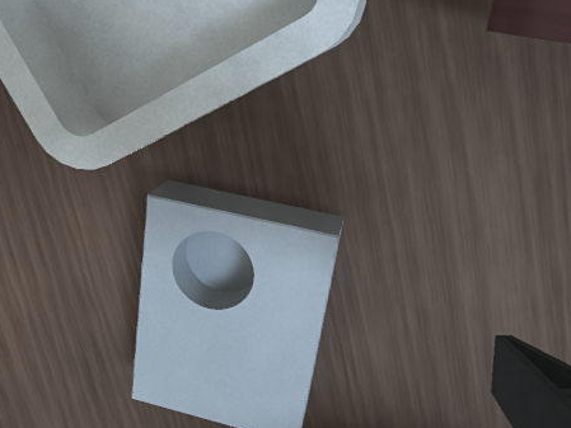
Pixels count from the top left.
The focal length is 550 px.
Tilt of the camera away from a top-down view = 22 deg
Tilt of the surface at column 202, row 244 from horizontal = 0 deg
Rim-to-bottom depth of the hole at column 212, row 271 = 1.1cm
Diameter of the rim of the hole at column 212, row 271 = 2.4cm
